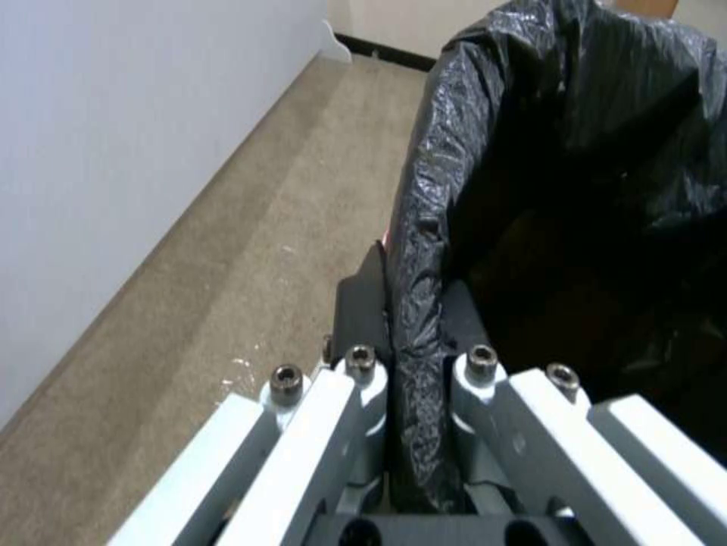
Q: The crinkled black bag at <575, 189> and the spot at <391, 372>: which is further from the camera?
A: the crinkled black bag at <575, 189>
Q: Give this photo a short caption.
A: Gripper holding a black bag's rim
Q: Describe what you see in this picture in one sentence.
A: My gripper's two jaws are closed on the edge of a crinkled black plastic bag lining an open container, with a beige floor and a pale wall to the left.
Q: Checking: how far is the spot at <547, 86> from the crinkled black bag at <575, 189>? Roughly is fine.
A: approximately 5 centimetres
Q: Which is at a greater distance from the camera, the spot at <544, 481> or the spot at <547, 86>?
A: the spot at <547, 86>
